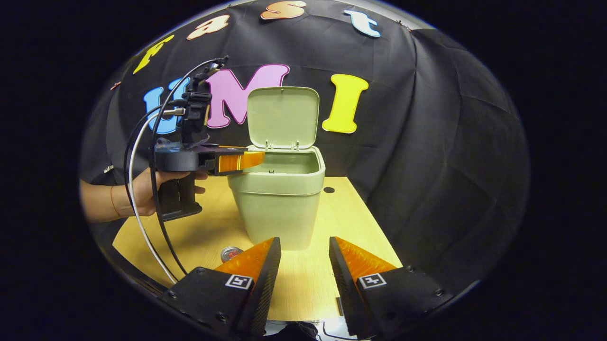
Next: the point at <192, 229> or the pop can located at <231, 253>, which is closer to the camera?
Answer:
The pop can located at <231, 253>.
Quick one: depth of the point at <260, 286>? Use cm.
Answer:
~6.6 cm.
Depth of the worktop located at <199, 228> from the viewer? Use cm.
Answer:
~41.7 cm.
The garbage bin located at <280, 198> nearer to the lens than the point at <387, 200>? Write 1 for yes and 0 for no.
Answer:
1
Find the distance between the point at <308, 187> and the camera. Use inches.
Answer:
~10.8 in.
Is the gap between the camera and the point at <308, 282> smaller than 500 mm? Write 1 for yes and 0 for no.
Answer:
1
